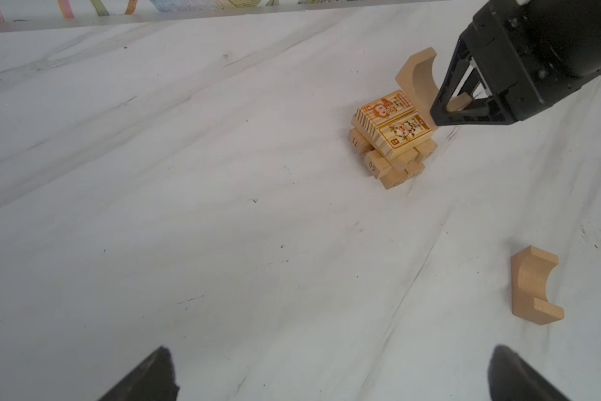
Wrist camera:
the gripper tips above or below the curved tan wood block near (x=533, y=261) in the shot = below
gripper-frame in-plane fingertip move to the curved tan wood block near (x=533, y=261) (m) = 0.199 to the right and 0.117 down
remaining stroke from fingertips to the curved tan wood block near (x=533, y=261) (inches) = 7.3
